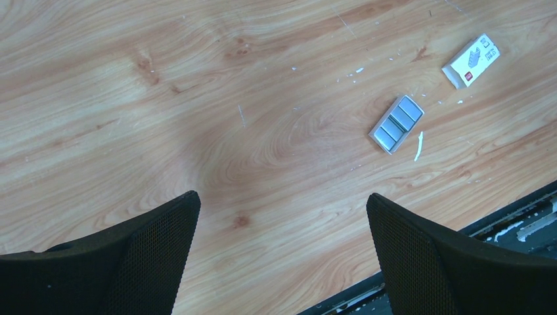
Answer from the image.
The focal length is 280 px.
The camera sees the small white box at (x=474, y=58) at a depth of 301 mm.
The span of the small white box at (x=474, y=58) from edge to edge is 33 mm.
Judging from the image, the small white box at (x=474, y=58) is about 58 mm long.
